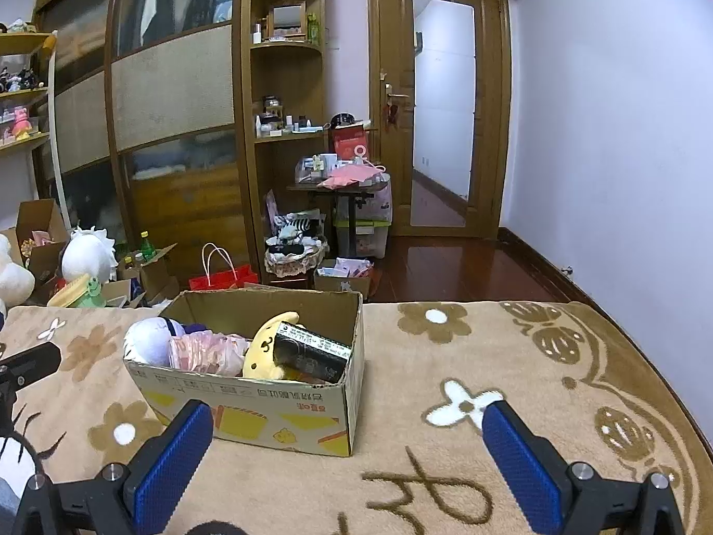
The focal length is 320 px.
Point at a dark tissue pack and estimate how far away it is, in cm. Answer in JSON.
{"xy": [316, 356], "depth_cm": 26.3}
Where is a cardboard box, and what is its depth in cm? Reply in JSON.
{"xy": [278, 414], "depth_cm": 27.2}
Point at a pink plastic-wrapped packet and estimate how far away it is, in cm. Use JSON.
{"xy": [200, 351], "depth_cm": 29.5}
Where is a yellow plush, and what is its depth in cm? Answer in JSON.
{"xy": [260, 365], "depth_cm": 29.4}
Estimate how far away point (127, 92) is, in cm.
94.8
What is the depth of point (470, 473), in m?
0.27
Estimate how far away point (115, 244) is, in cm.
143.2
